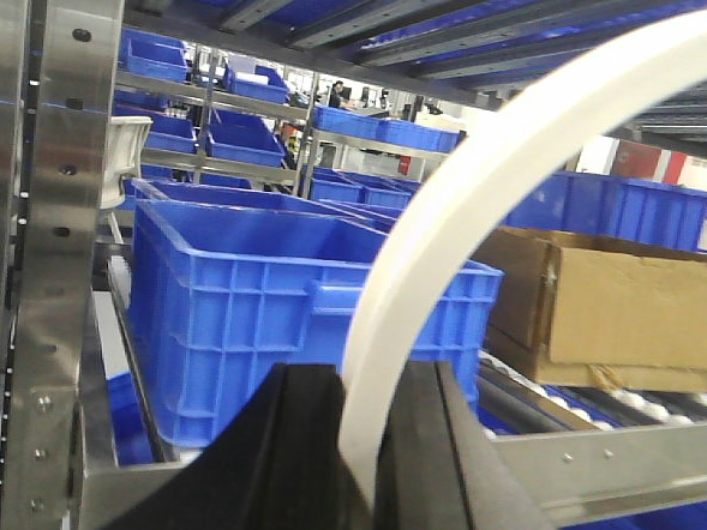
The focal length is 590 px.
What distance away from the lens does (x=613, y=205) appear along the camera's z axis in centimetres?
121.3

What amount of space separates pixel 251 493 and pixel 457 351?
55.5cm

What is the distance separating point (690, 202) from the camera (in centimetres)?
129.8

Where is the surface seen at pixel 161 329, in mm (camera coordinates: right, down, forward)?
(-180, 60, 561)

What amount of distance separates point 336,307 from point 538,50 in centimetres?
74.4

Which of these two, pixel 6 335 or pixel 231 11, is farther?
pixel 231 11

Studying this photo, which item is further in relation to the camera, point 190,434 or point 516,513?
point 190,434

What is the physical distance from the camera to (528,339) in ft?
2.682

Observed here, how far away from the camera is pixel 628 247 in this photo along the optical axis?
3.527 feet

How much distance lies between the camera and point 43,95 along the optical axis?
421mm

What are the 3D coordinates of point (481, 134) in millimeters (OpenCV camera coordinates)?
(20, -20, 92)

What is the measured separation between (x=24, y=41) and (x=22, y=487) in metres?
0.350

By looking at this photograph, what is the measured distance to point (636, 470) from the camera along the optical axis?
2.158 feet

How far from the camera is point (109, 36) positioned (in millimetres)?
418

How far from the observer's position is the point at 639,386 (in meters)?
0.848

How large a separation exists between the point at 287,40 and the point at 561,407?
36.26 inches

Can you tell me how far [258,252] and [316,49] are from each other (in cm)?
60.0

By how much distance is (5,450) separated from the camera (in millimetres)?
482

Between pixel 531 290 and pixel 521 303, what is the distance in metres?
0.026

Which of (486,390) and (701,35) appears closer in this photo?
(701,35)

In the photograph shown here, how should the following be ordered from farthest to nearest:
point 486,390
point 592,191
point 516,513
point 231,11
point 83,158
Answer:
1. point 592,191
2. point 231,11
3. point 486,390
4. point 83,158
5. point 516,513

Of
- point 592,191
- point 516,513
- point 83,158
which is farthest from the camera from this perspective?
point 592,191

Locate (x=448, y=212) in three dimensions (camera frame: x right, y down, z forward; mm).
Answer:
(14, -8, 88)
